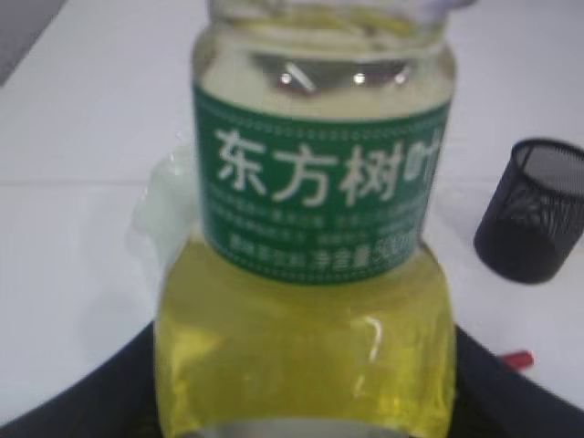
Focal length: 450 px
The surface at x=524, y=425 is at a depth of 64 mm.
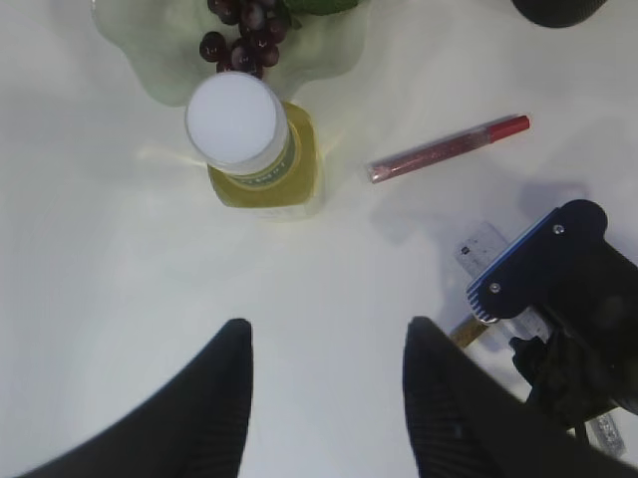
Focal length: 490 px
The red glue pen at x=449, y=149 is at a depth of 390 mm.
